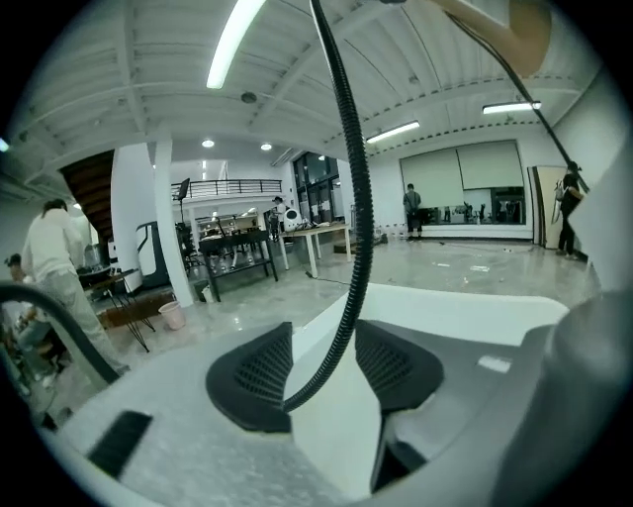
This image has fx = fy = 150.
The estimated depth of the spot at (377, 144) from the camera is 11.8 ft.
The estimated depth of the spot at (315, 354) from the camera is 1.0 ft.
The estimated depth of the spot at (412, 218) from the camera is 13.4 ft.
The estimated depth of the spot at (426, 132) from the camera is 9.1 ft.
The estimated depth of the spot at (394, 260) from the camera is 8.6 ft.
